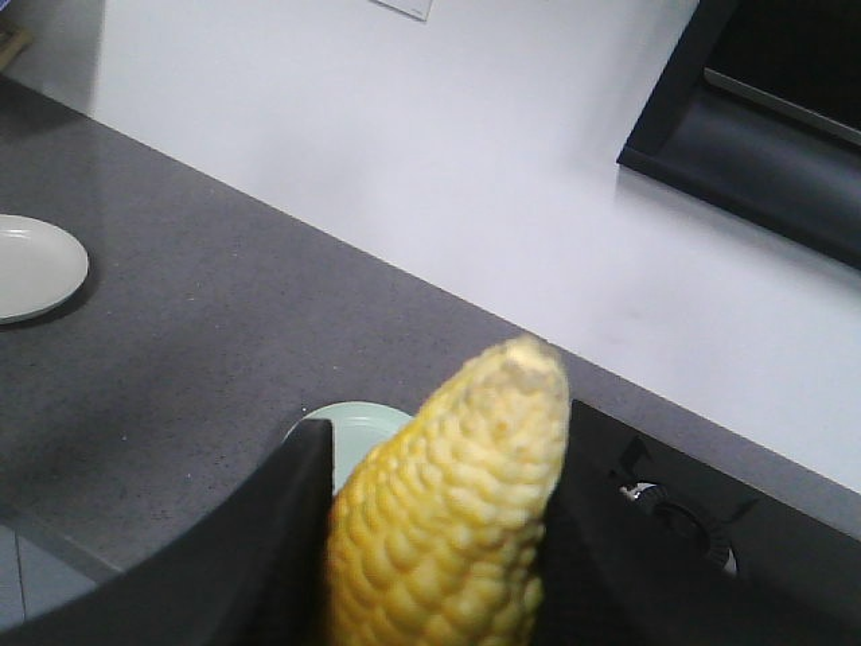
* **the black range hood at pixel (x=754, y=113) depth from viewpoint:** 74.3 centimetres
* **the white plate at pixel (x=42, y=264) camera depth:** 81.6 centimetres
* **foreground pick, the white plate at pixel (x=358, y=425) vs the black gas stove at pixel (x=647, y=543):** the black gas stove
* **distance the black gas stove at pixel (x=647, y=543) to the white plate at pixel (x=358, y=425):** 69.2 centimetres
